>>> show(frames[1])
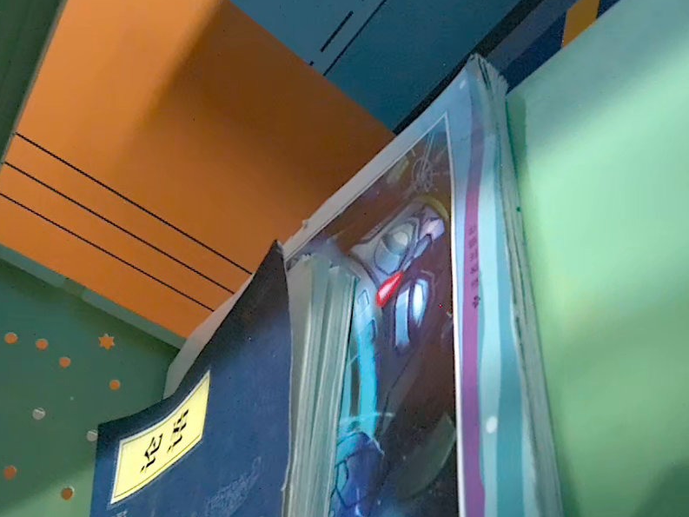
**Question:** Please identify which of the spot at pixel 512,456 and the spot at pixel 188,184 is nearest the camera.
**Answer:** The spot at pixel 512,456

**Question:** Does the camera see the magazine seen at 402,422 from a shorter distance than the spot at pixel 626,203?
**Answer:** No

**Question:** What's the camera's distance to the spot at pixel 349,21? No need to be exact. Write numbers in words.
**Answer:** Thirty-eight centimetres

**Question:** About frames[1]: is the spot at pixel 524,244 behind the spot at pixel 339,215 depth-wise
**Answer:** No

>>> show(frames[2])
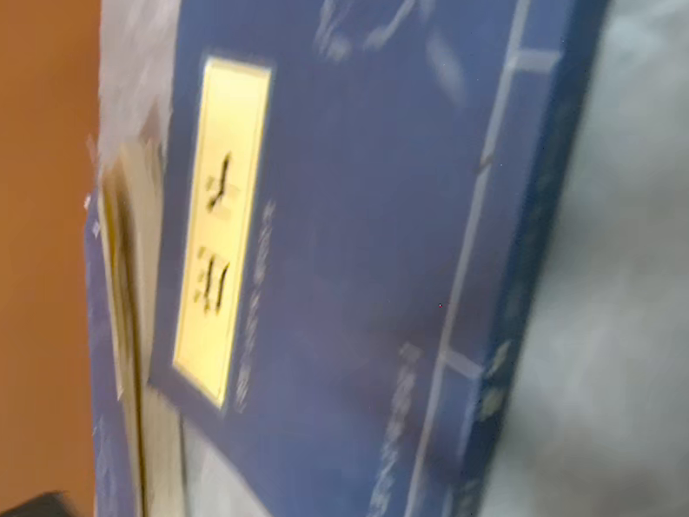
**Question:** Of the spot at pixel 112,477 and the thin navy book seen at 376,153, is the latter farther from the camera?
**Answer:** No

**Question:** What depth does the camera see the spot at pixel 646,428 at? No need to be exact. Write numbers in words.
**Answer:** Eight centimetres

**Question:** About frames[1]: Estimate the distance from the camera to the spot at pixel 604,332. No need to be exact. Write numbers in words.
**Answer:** Thirteen centimetres

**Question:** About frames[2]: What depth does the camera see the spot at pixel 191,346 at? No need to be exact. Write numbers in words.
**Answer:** Nineteen centimetres

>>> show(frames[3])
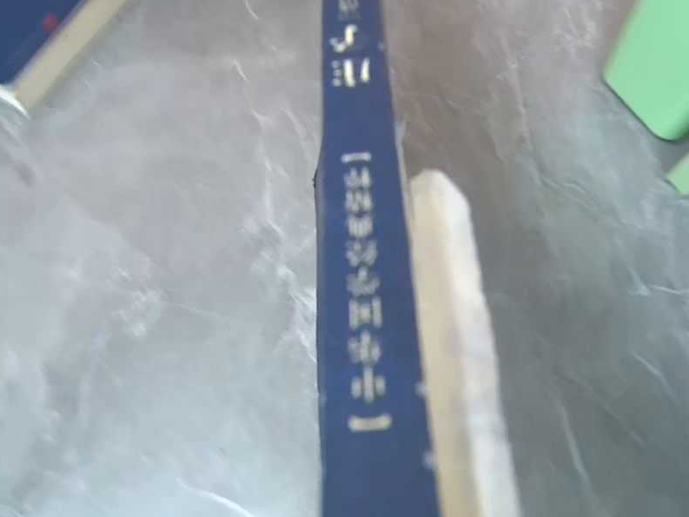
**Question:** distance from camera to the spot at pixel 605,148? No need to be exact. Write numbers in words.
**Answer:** Twenty-nine centimetres

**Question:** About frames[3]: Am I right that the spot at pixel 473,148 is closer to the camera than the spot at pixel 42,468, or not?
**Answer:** No

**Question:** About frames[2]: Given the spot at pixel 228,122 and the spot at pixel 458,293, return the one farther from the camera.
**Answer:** The spot at pixel 228,122

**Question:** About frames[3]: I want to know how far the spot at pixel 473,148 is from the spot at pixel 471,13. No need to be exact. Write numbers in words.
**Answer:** Eight centimetres

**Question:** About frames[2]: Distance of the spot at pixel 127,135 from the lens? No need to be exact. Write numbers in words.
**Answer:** Thirty-four centimetres

